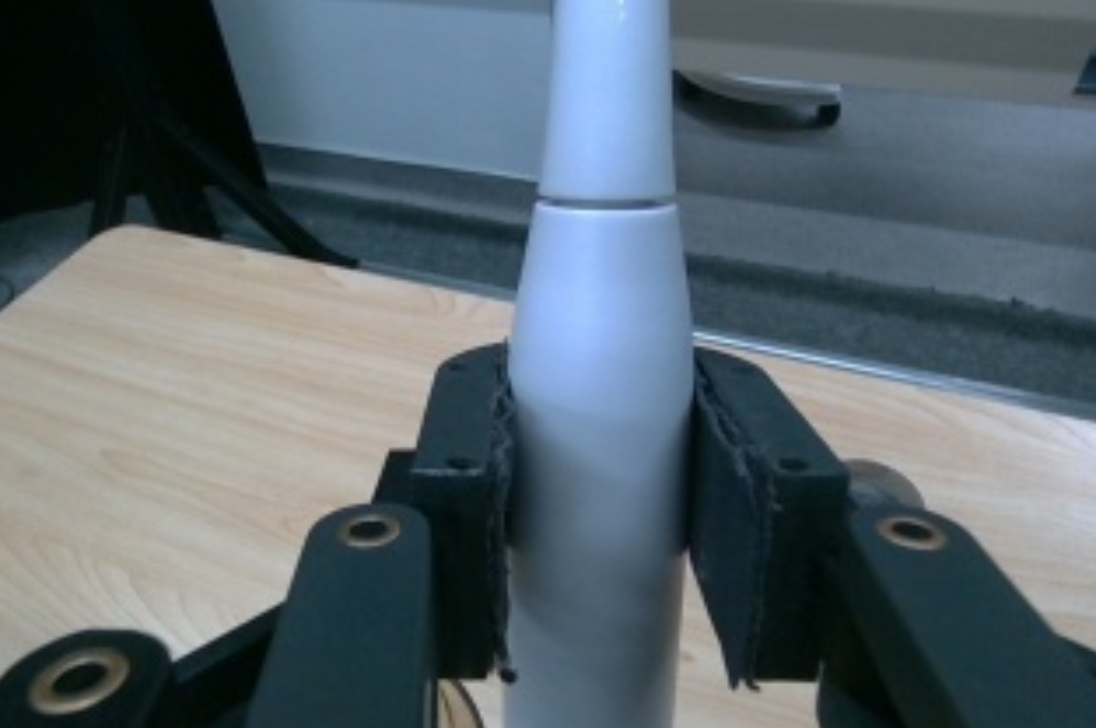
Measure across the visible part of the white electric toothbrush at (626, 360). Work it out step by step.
Physical size ≈ 2.1 cm
Edges: (509, 359), (691, 361)
Apparent size = sqrt((691 - 509)^2 + (361 - 359)^2) = 182 px
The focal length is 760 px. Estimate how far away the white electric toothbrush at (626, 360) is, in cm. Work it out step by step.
Distance = focal length * physical size / apparent size = 760 * 2.1 / 182 = 8.8 cm
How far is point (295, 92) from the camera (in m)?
1.486
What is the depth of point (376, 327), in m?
0.469
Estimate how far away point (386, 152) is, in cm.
152.2
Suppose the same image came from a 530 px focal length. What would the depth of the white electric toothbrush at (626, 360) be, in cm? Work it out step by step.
Distance = focal length * physical size / apparent size = 530 * 2.1 / 182 = 6.1 cm
